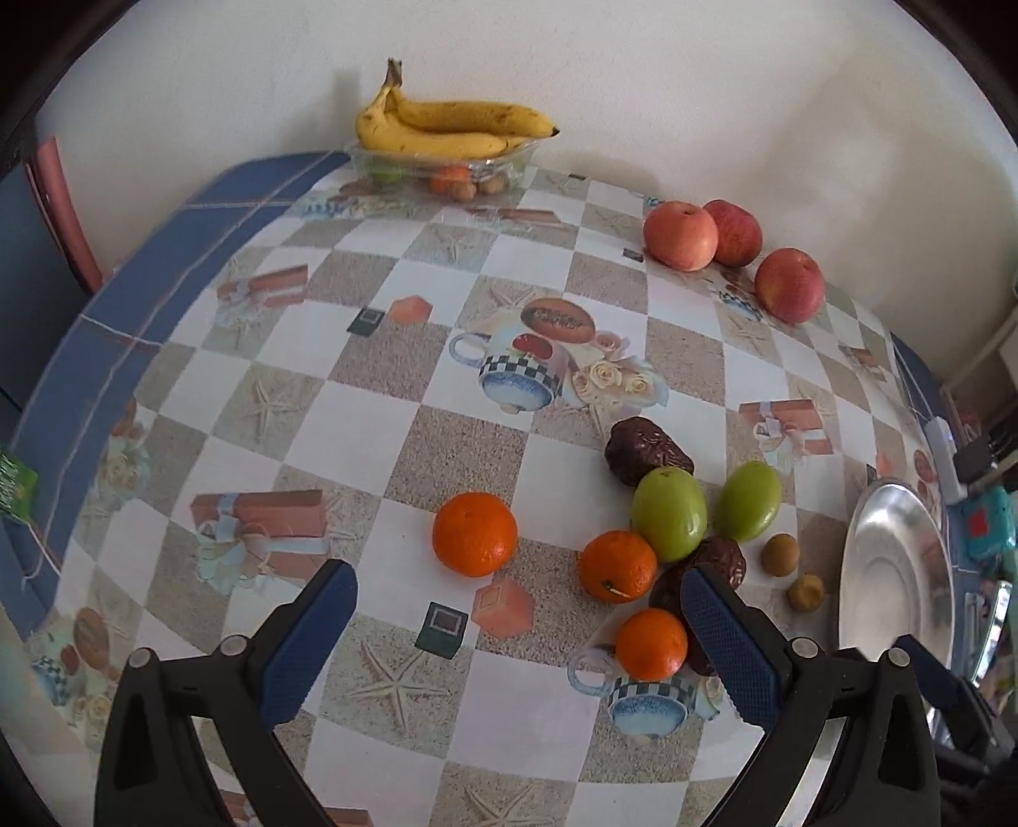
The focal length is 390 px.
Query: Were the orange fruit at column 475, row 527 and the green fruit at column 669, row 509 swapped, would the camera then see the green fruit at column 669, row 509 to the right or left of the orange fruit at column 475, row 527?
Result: Left.
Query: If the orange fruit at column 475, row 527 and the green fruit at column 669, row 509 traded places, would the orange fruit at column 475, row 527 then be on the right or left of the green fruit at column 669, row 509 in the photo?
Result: Right.
